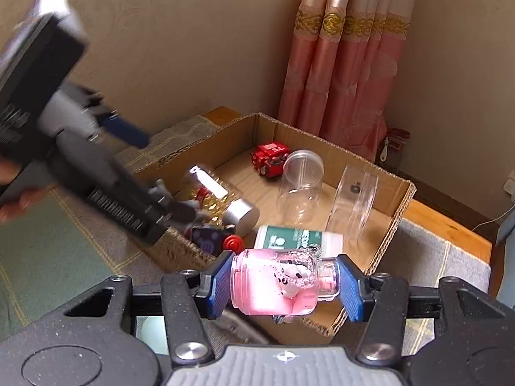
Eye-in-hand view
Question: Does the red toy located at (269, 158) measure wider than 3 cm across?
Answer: Yes

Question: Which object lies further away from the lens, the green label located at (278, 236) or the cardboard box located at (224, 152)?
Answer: The cardboard box is more distant.

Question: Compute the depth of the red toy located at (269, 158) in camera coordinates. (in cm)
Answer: Roughly 42.4 cm from the viewpoint.

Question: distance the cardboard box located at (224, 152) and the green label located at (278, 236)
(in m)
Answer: 0.180 m or so.

